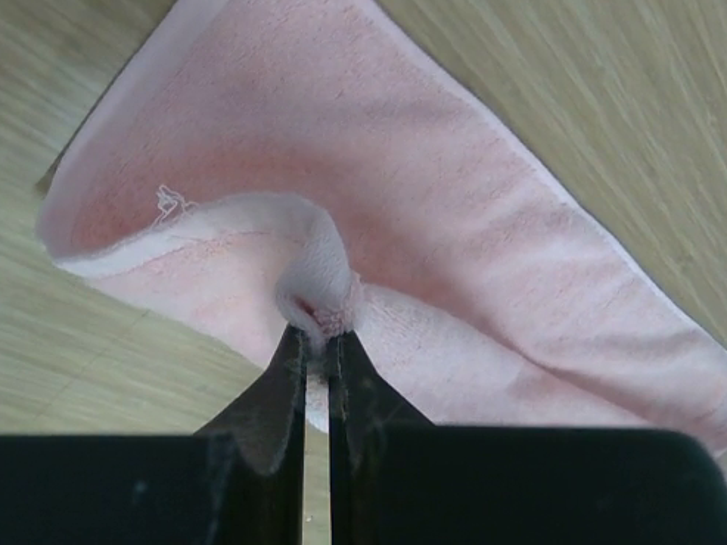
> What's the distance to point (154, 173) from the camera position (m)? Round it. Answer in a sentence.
Point (154, 173) is at a depth of 0.24m.
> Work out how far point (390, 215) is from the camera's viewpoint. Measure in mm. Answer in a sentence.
Point (390, 215) is at a depth of 299mm.
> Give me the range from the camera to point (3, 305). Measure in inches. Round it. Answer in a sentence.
Measured from the camera, point (3, 305) is 10in away.
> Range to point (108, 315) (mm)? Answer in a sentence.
The camera sees point (108, 315) at a depth of 268mm.
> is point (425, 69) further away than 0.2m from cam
yes
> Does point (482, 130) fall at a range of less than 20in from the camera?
yes
